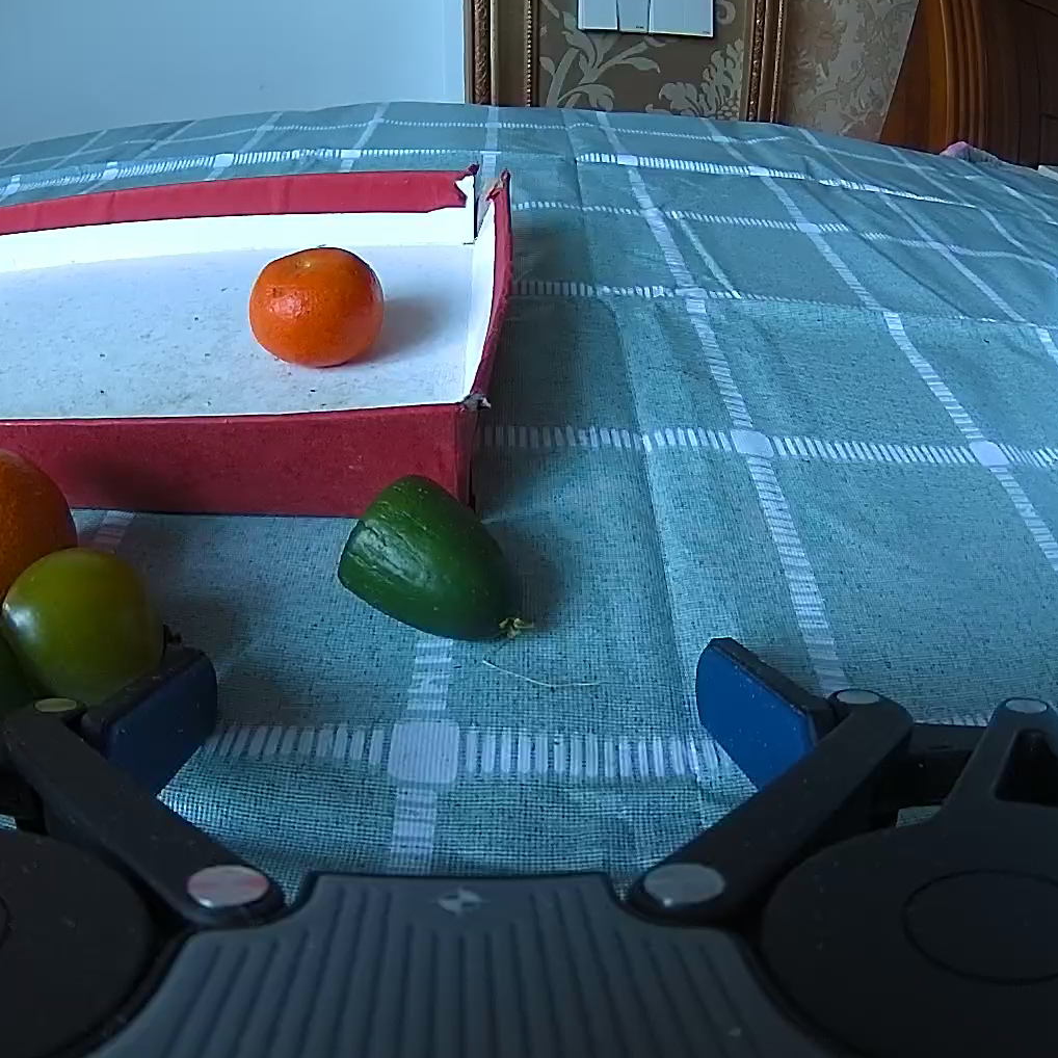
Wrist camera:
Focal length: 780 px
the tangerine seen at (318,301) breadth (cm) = 4.4
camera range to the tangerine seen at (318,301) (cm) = 23.6
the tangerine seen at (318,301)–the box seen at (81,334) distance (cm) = 11.4
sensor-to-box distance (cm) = 27.9
